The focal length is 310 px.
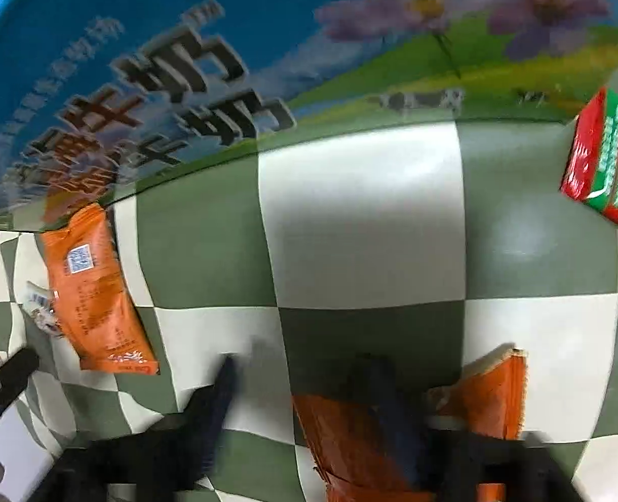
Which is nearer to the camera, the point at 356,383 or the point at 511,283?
the point at 511,283

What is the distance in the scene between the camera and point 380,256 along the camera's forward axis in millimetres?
109

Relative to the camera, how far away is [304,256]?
0.388ft

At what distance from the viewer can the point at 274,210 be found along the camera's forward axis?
0.394 ft

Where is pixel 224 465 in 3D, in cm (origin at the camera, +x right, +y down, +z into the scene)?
(-5.1, 12.7, 15.0)

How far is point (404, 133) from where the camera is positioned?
101mm

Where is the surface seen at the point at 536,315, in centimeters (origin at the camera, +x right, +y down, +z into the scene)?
(8.3, 2.1, 9.0)

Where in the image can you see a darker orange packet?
[357, 449]

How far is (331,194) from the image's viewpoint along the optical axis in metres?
0.112

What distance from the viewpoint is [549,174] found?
85mm

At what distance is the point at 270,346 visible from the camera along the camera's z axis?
128mm

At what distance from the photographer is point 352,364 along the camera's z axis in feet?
0.381

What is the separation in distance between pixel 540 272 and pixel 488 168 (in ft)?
0.134

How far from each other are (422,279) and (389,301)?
1.4 centimetres

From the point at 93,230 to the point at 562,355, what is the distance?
23.7cm

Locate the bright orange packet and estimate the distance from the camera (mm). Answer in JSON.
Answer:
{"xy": [96, 293], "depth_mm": 154}

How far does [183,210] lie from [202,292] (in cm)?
3.9

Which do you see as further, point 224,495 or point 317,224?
point 224,495

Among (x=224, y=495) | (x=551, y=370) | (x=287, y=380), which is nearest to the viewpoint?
(x=551, y=370)
